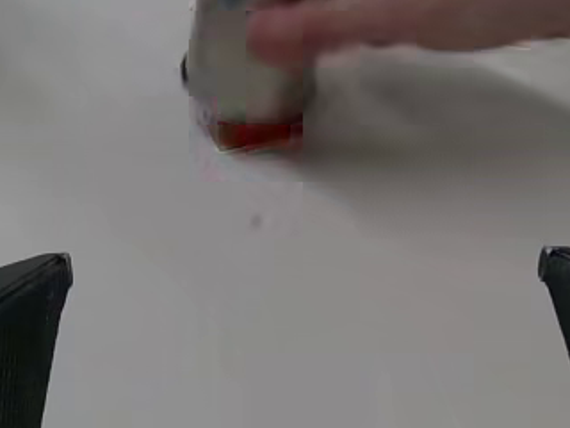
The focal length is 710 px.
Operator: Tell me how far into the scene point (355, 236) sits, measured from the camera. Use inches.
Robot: 10.5in from the camera.
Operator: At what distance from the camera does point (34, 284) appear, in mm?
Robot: Approximately 87mm.
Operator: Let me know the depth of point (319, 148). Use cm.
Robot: It's roughly 29.9cm from the lens.
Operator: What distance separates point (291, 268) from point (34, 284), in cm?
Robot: Roughly 17.3cm.
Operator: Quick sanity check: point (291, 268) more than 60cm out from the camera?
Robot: no
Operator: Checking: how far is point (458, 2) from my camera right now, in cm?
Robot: Somewhere near 24.0cm.
